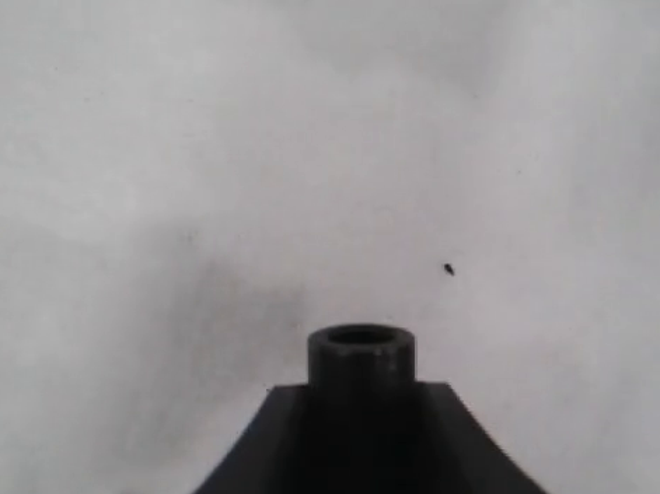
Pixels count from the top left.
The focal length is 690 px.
Q1. Depth estimate for the spot at (195, 358), please.
A1. 18.4 cm

Q2. Length of the straight line joining the black sleeve at pixel (362, 445) and the spot at (140, 65)?
A2. 13.3 cm

Q3. Depth estimate for the black sleeve at pixel (362, 445), please.
A3. 9.8 cm

Q4. Camera distance of the spot at (60, 154)?
A4. 18.2 cm

Q5. What is the distance between the camera and the spot at (345, 486)?
A5. 9.8 cm

